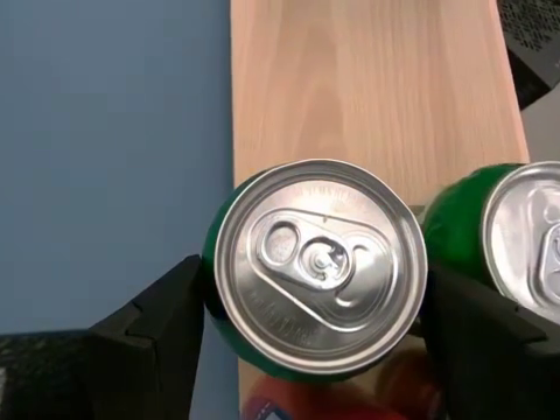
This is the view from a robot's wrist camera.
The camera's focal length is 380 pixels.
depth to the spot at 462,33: 11.0 inches
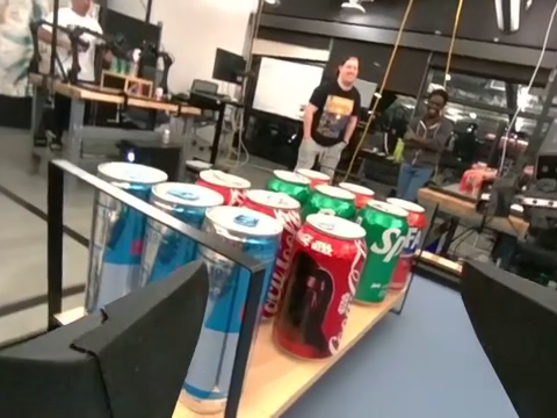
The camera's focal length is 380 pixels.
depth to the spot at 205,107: 143.4 inches
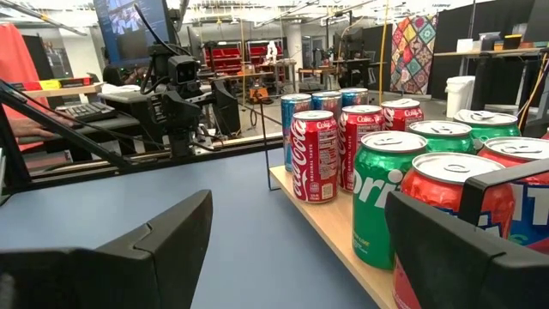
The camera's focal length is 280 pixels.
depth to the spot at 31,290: 1.4 inches
